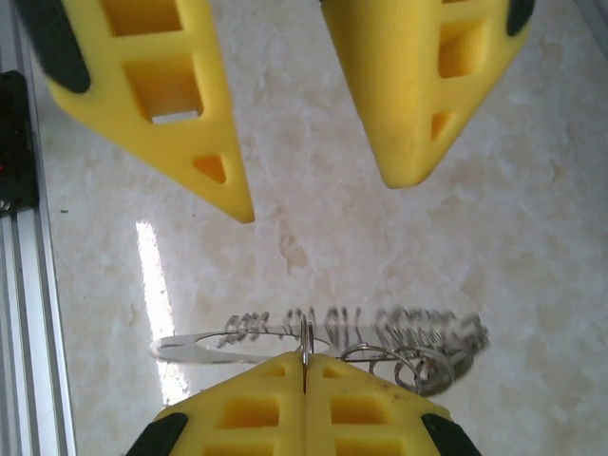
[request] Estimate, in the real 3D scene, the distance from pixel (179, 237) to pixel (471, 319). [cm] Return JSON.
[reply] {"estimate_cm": 33.7}
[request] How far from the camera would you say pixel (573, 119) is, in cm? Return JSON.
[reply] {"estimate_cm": 43.2}
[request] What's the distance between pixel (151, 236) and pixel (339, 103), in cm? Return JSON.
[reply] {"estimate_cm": 27.8}
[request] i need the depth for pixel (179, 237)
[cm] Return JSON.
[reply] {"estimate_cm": 43.6}
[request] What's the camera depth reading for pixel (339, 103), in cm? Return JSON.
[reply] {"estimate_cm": 45.9}
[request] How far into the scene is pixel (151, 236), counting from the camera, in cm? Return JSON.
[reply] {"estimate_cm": 43.9}
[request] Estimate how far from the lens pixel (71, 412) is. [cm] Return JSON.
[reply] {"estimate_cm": 40.1}
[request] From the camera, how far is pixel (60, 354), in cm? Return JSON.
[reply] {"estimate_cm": 41.6}
